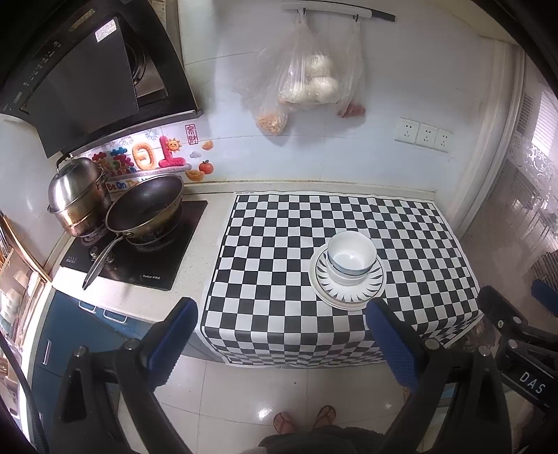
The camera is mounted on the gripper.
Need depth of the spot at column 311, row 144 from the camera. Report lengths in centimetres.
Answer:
72.1 centimetres
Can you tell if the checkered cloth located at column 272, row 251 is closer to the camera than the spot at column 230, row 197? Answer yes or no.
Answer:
Yes
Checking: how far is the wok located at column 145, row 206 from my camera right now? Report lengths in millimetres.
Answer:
724 millimetres
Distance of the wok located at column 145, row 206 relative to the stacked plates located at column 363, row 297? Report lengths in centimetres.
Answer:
83.6 centimetres
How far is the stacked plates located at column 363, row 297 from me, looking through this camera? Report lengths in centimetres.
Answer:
50.3 centimetres
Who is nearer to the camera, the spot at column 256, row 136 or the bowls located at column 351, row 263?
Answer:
The bowls located at column 351, row 263
